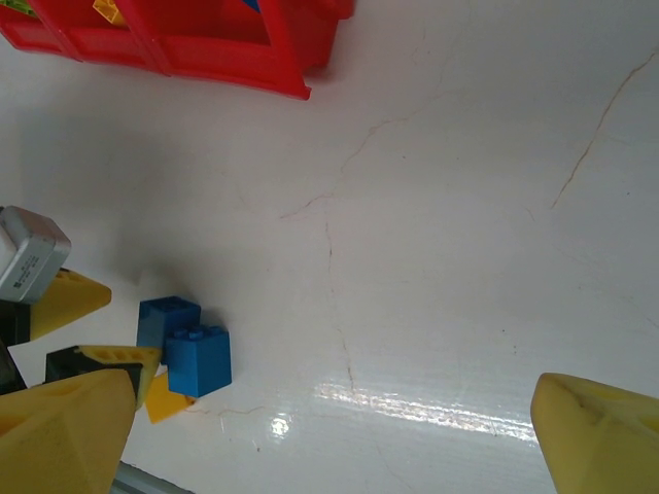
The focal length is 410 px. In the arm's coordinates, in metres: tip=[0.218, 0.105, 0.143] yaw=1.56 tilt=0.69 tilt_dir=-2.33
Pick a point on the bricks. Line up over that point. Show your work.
Bricks: pixel (198, 360)
Where the gripper would land: (464, 309)
Offset right in the picture ≈ -0.168 m
Offset up in the picture ≈ -0.048 m
Picture right, in the arm's axes = (cos(yaw), sin(yaw)) = (cos(1.56), sin(1.56)) = (0.011, 1.000)
Picture up, in the arm's axes = (-sin(yaw), cos(yaw)) = (-1.000, 0.011)
Move = offset right × picture right + offset up × picture up = -0.168 × (0.011, 1.000) + (-0.048) × (-1.000, 0.011) = (0.046, -0.169) m
Target = tip + move = (0.218, 0.105) + (0.046, -0.169) = (0.264, -0.064) m
Distance to move = √(0.046² + (-0.169)²) = 0.175 m
Lined up before moving (within 0.02 m)? 0.175 ≥ 0.02, so no
